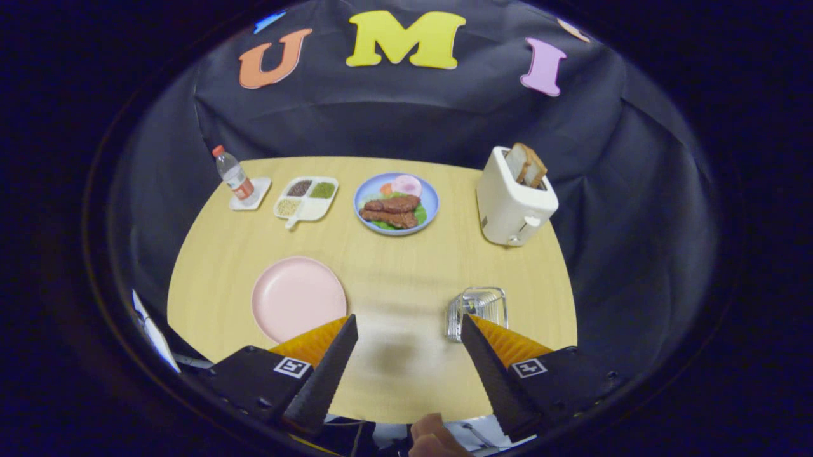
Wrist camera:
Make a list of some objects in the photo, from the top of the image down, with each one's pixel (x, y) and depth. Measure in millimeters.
1. white divided dish: [261, 185]; 492 mm
2. blue bowl: [430, 198]; 506 mm
3. cooked meat: [409, 203]; 459 mm
4. white divided dish: [309, 208]; 456 mm
5. white toaster: [510, 212]; 364 mm
6. cooked meat: [407, 219]; 434 mm
7. pink plate: [295, 296]; 332 mm
8. metal wire rack: [489, 303]; 357 mm

